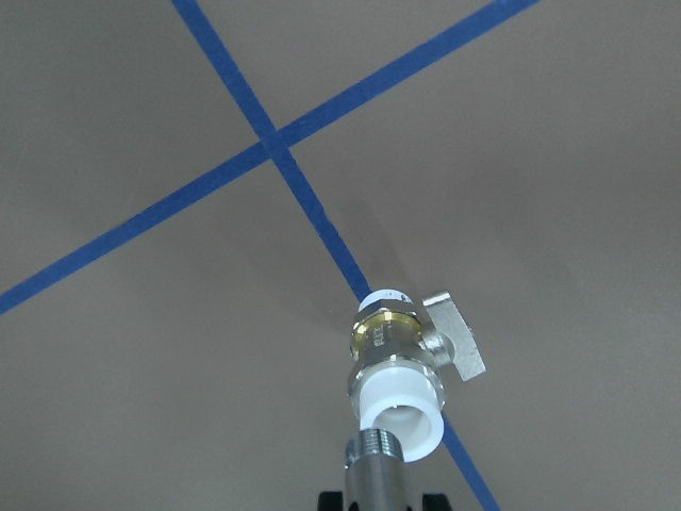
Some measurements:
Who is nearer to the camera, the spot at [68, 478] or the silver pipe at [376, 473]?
Going with the silver pipe at [376, 473].
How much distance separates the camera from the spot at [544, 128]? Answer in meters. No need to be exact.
Somewhere near 0.23m.
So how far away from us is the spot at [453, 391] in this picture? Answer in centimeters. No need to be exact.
29cm or so.
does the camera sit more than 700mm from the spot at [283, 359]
no
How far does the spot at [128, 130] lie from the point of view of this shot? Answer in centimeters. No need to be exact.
The depth is 24cm.
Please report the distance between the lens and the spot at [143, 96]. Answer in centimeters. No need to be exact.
It's roughly 24cm from the lens.
